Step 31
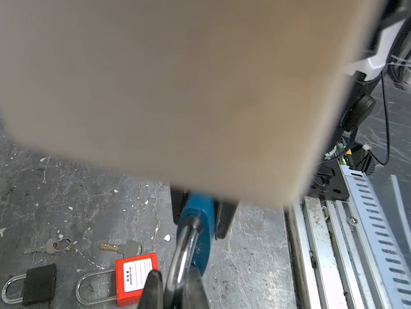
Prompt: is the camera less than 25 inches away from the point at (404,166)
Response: yes

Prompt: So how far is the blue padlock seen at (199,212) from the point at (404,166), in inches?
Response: The blue padlock seen at (199,212) and the point at (404,166) are 19.2 inches apart.

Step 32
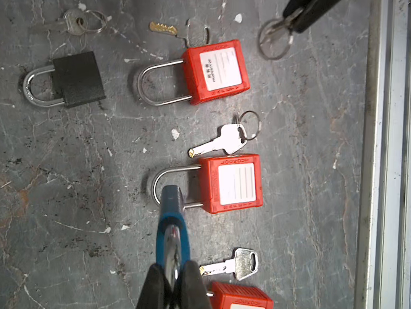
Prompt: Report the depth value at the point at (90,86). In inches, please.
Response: The depth at the point at (90,86) is 6.6 inches.

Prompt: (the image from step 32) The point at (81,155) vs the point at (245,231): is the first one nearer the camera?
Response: yes

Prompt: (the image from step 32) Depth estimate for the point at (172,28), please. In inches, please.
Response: Seen from the camera, the point at (172,28) lies at a depth of 7.8 inches.

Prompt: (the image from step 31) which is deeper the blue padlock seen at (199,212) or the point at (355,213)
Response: Seen from the camera, of the blue padlock seen at (199,212) and the point at (355,213) the further one is the point at (355,213).

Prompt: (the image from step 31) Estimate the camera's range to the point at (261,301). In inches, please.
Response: From where the picture was taken, the point at (261,301) is about 11.8 inches away.

